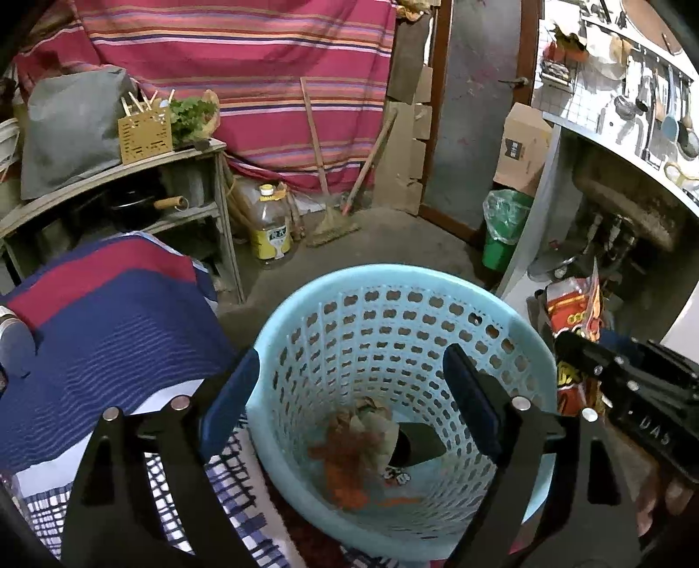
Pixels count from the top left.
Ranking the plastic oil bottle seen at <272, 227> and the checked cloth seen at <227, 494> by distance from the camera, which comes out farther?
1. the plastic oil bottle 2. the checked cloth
1. the plastic oil bottle
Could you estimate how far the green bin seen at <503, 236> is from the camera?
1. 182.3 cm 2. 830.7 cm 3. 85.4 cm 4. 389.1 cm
3. 85.4 cm
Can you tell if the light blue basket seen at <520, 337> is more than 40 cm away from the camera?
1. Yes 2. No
2. No
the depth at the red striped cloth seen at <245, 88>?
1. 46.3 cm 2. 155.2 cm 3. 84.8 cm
3. 84.8 cm
